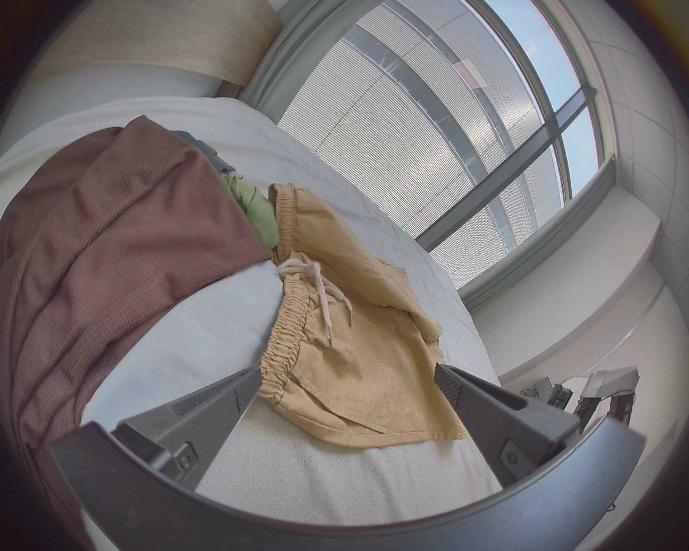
> Judge whether the surface at (x=312, y=408) lies more than 8 cm away from the camera. Answer yes or no.
Yes
> From where the camera stands, is the surface at (x=284, y=287) or the surface at (x=484, y=400) closer?
surface at (x=484, y=400)
> closer one? the surface at (x=299, y=377) / the surface at (x=452, y=287)
surface at (x=299, y=377)
> Guess how far the surface at (x=452, y=128) is from the lens. In centimetres, please. Number only.
91.1
> distance camera the surface at (x=483, y=235)
In centimetres, please. Number only.
137.1
> If you measured straight from the surface at (x=452, y=287) to the surface at (x=452, y=128) with a ruler, what would you get? In centimetres, please. Number only.
111.3
